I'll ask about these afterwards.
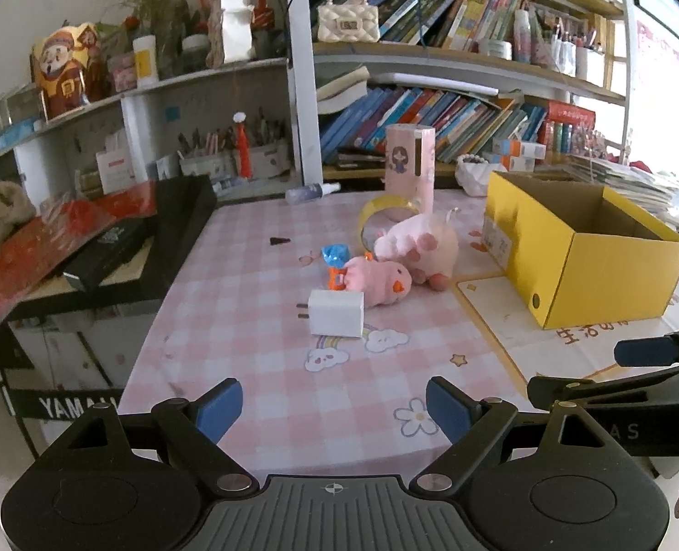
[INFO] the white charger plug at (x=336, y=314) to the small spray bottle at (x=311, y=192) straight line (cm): 41.3
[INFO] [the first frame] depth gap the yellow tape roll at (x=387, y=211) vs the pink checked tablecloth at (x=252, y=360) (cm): 12.5
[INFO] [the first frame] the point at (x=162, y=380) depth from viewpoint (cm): 29.0
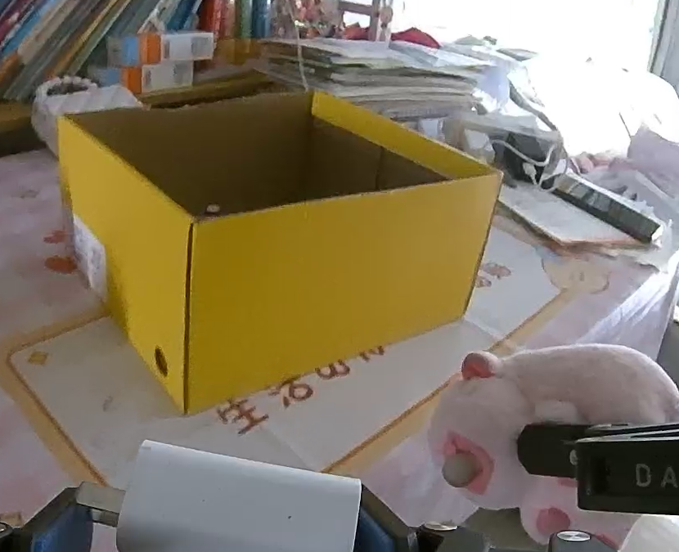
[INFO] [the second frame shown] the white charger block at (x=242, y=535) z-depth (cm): 10.9
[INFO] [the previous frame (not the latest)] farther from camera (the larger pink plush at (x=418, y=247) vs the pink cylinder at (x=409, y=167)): pink cylinder
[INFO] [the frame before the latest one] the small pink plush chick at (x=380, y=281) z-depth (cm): 35.7
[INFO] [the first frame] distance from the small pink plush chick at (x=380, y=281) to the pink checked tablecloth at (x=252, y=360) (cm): 15.3
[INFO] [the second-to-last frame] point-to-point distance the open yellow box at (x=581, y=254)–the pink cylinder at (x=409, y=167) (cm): 31.3
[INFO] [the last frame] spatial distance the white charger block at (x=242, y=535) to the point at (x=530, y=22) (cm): 221.2
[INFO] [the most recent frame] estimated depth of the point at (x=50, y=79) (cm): 72.8
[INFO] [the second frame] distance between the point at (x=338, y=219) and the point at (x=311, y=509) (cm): 22.6
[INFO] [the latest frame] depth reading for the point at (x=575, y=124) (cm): 186.1
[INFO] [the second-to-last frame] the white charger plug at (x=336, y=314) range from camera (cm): 31.9
